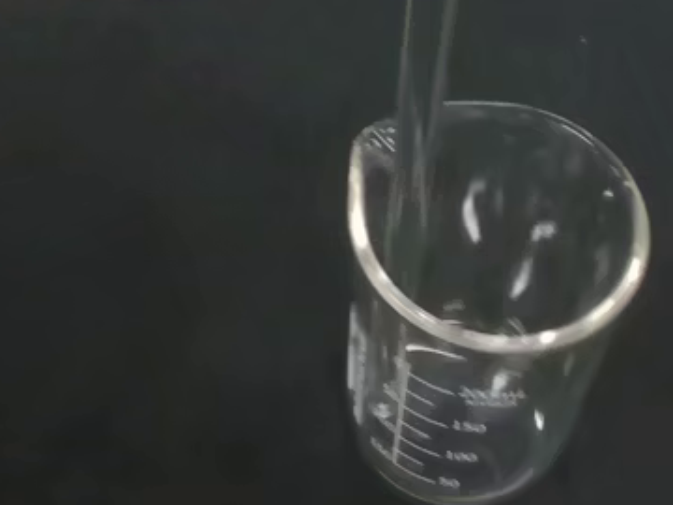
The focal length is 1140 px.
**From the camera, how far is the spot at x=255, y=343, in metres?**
Around 0.346 m.

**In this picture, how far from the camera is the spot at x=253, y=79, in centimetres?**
Roughly 40.7 cm from the viewpoint.

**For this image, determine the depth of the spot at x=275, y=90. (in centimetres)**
40.4 cm.

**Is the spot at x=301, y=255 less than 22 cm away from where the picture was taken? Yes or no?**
No

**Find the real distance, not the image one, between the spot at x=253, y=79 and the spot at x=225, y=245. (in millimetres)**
Roughly 72 mm.

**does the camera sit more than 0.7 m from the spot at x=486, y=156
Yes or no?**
No

